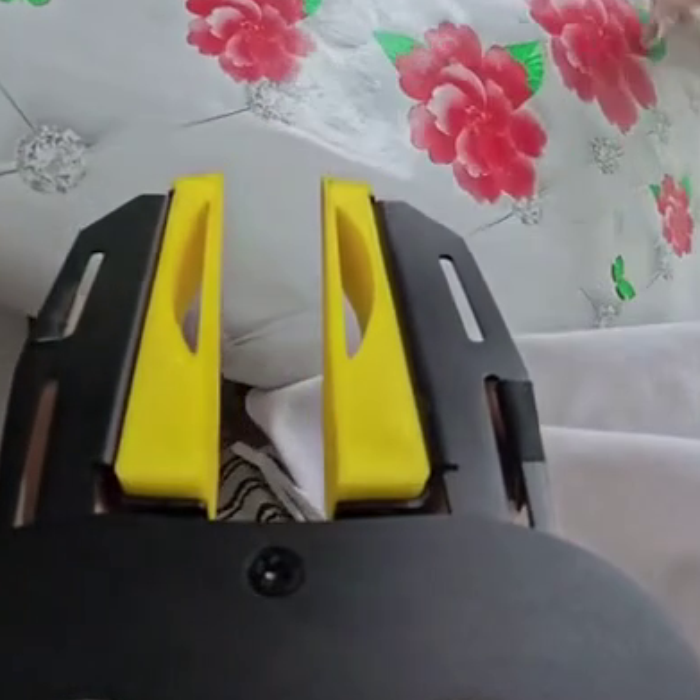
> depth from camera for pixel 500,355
Estimated at 8.7 cm.
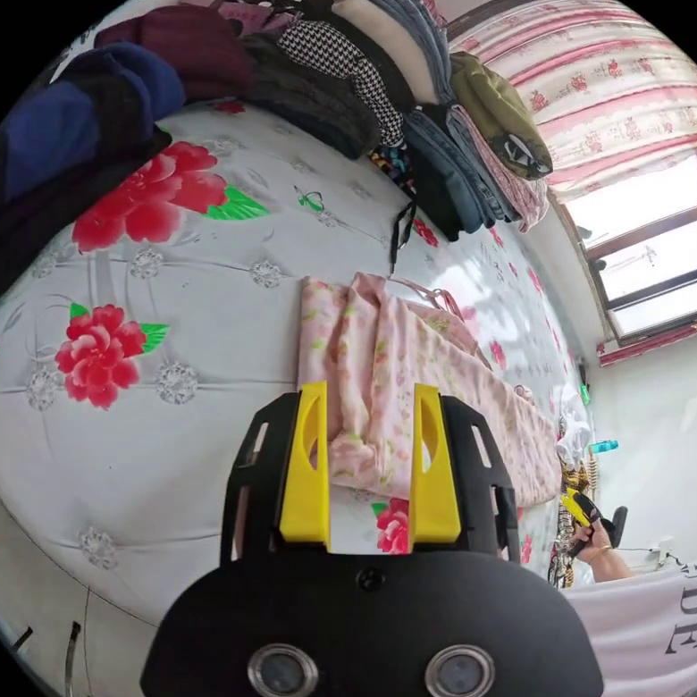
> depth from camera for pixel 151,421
Estimated at 14.3 cm.
